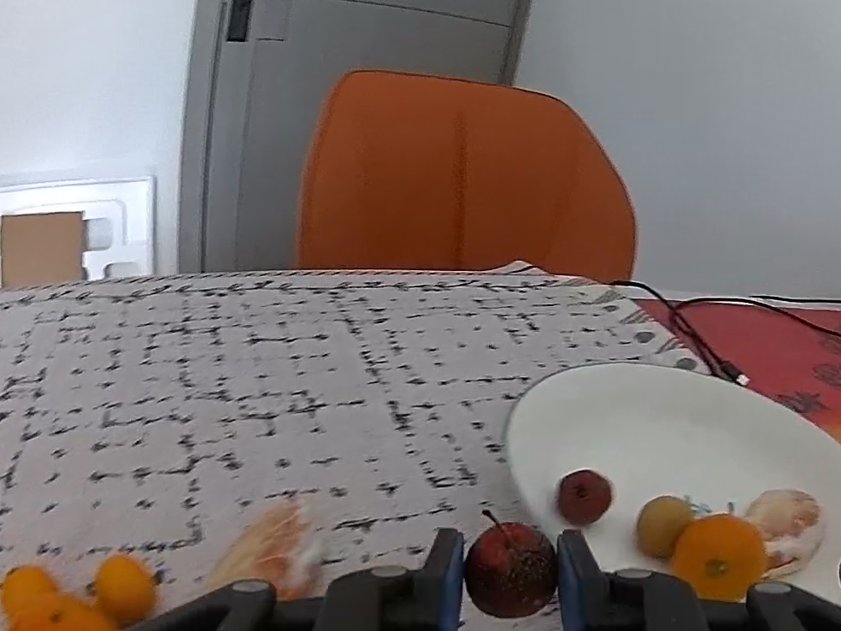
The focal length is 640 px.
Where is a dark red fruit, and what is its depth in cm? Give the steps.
Pixel: (512, 562)
Opposite edges: (495, 616), (527, 525)
Span in pixels = √((527 − 495)² + (616 − 525)²) = 96 px
Physical span ≈ 2.1 cm
Depth = focal length × physical span / span in pixels = 640 × 2.1 / 96 = 14.0 cm
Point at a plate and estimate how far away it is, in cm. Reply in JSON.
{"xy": [659, 430], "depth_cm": 34.4}
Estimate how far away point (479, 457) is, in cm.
31.7
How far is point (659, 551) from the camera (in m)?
0.263
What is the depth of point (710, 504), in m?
0.313
